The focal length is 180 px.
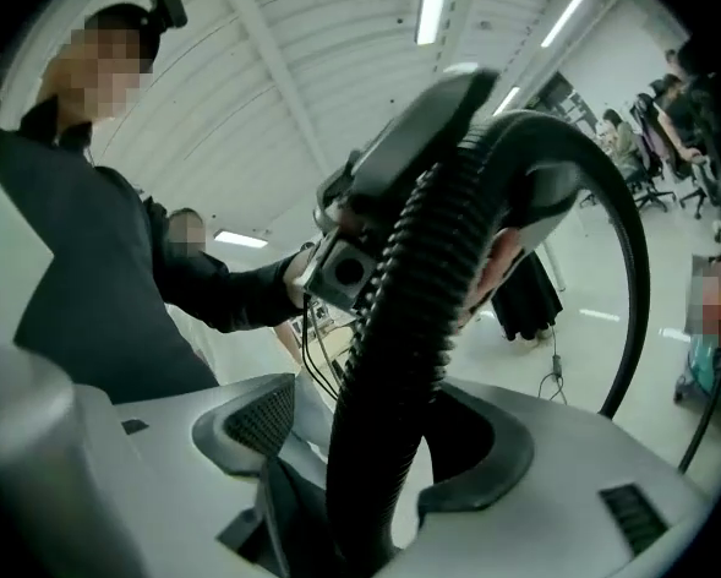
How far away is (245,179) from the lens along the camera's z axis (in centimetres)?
197.7

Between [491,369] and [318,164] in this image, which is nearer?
[491,369]

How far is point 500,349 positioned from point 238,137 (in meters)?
3.16

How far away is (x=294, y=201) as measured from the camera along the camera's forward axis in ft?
10.20

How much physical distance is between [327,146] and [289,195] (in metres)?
1.07

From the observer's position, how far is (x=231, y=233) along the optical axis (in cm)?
223.9

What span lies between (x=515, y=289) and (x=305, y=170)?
3.04m

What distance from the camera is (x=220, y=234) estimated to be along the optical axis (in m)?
2.10

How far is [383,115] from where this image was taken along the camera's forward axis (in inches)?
84.94

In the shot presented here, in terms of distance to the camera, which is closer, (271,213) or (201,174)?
(201,174)

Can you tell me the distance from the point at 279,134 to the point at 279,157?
1.194 feet

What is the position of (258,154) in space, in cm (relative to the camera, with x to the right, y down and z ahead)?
(-121.6, -161.0, 176.4)

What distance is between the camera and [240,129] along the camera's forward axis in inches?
51.37

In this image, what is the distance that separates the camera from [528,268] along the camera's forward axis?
2.909ft

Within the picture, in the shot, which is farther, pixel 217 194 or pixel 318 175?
pixel 318 175

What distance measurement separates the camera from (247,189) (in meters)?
2.16

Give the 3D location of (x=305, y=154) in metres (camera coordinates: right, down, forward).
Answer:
(-0.773, -1.895, 2.219)
